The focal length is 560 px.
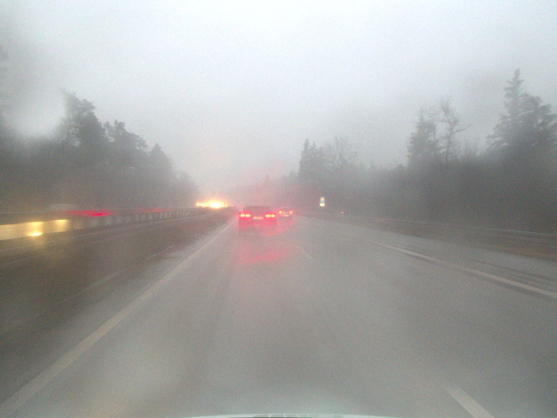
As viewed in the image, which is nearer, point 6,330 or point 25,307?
point 6,330

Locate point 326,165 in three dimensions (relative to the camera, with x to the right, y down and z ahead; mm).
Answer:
(6761, -5783, 79658)

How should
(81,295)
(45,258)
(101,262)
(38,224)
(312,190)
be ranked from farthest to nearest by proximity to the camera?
1. (312,190)
2. (101,262)
3. (38,224)
4. (45,258)
5. (81,295)

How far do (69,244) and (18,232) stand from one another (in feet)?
3.49

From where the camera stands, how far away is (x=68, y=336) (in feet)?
21.9

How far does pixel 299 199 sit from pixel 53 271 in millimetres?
70683

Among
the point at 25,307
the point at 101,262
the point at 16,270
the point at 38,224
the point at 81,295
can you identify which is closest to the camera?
the point at 25,307

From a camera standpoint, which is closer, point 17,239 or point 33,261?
point 33,261

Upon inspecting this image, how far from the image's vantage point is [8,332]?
6.16 m

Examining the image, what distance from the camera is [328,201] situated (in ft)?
262

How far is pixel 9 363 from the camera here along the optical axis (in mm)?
5456

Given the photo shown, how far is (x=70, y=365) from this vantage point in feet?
18.0

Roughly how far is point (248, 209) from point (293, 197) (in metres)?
54.5

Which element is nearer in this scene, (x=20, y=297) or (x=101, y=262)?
(x=20, y=297)

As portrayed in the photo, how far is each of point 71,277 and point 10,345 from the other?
270 centimetres

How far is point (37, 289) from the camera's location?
25.3 feet

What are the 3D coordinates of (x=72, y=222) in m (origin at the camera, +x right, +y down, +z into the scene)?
(-4.58, 0.28, 12.44)

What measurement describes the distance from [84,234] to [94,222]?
5.68 feet

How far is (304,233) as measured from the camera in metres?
79.9

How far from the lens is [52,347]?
611 centimetres

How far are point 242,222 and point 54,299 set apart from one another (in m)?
17.7

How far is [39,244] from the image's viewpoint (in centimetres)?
1012

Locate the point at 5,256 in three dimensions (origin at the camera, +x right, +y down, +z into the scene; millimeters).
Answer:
(-3979, 663, 8116)
